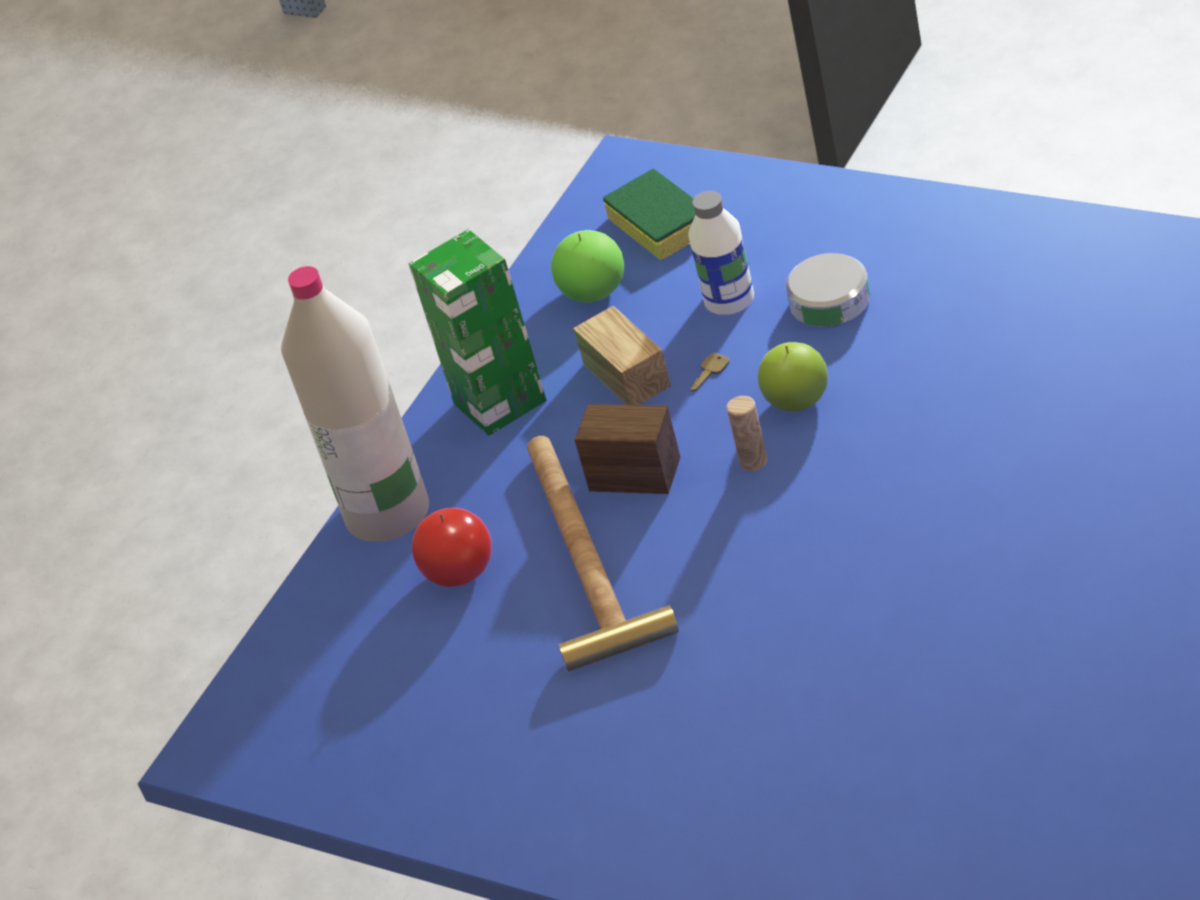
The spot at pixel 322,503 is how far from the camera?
Maybe 4.00 m.
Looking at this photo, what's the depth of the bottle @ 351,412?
The bottle @ 351,412 sits about 2.68 m away.
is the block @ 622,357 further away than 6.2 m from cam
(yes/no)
no
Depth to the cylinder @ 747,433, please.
Close to 2.72 m.
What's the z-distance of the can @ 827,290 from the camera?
The can @ 827,290 sits about 2.88 m away.
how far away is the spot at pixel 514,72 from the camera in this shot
Around 4.69 m.
